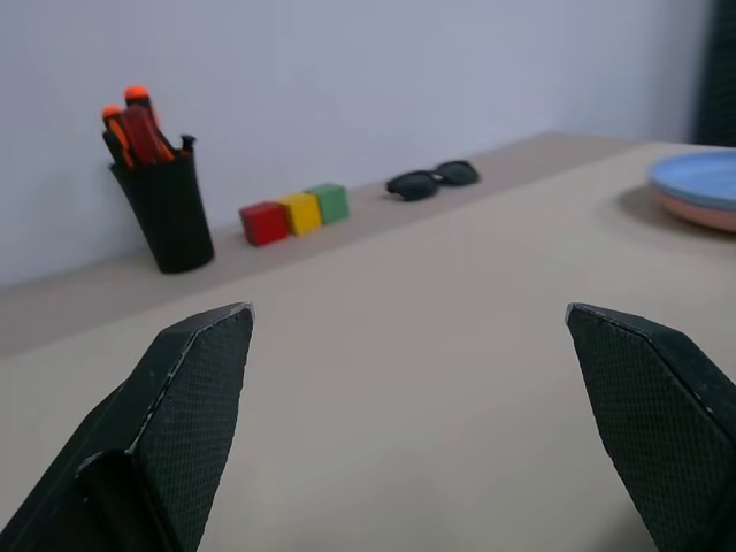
i need the depth for pixel (x=169, y=339)
Give it in cm. Leave out the unit.
Answer:
7.5
Depth reading at pixel (x=176, y=327)? Give it in cm. Leave out the unit.
Answer:
8.1
What depth would a depth sensor at the camera report for pixel (x=327, y=197)? Give it in cm. Leave out the unit.
Answer:
54.6
Is the distance from the camera to pixel (x=113, y=409) greater than the distance to pixel (x=450, y=184)?
Answer:
nope
Distance of pixel (x=687, y=388) from the lens? Give it in cm. Leave out the unit.
Answer:
6.5
